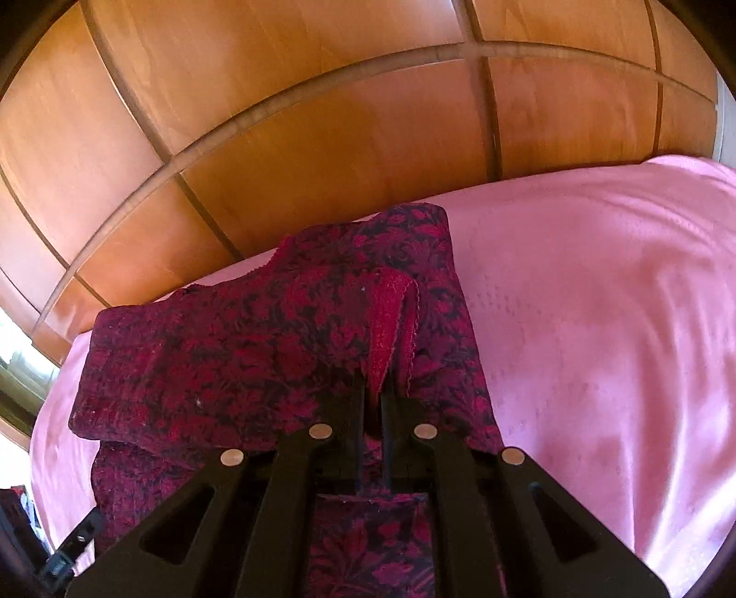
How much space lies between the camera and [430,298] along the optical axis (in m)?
0.147

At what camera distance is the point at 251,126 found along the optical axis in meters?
0.245

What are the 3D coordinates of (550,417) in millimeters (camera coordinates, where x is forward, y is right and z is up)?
(141, 114, -68)

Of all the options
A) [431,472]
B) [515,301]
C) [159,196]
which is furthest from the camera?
[159,196]

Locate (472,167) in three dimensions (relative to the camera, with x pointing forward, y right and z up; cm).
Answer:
(29.2, 12.2, 16.7)

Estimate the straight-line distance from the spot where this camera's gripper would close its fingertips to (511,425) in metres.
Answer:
0.096

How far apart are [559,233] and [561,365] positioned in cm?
12.2

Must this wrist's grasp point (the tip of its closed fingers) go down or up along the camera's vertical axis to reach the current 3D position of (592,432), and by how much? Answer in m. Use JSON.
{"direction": "down", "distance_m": 0.042}

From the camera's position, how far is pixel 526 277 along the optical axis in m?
0.193

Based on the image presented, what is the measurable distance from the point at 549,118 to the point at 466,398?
31.9 centimetres

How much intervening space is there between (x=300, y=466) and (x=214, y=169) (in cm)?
34.5

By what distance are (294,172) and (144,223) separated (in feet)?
0.833

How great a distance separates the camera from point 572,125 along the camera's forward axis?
0.219 meters

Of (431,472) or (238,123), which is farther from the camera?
(238,123)

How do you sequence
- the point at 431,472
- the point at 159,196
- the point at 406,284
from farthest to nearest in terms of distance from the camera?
the point at 159,196
the point at 406,284
the point at 431,472

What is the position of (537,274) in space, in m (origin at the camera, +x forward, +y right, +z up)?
(0.192, 0.130, 0.026)

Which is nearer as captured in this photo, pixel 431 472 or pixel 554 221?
pixel 431 472

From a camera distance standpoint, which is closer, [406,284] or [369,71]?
[406,284]

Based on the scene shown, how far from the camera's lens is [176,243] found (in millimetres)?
353

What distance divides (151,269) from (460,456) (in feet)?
1.741

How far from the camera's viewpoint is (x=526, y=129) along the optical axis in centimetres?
23.9

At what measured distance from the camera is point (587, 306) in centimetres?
16.5

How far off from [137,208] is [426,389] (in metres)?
0.441

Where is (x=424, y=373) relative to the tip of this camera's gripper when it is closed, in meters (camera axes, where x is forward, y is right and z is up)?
(-0.002, 0.025, 0.007)

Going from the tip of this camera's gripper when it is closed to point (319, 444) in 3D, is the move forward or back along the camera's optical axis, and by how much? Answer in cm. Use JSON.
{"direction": "back", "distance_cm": 5.9}

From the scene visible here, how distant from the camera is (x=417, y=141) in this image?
27.0 cm

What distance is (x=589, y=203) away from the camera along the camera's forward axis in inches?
8.27
